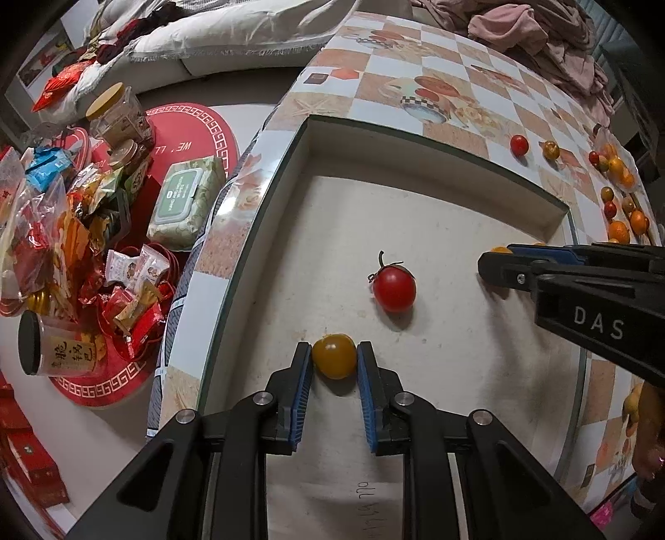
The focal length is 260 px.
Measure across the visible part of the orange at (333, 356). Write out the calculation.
Physical size: about 2.1 cm
Edge pixels: (333, 334), (333, 379)
Size in the image = 379 - 334 = 45 px
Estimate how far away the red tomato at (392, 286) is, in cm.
13.0
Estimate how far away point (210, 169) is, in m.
0.332
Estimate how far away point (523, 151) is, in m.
0.175
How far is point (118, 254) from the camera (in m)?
0.288
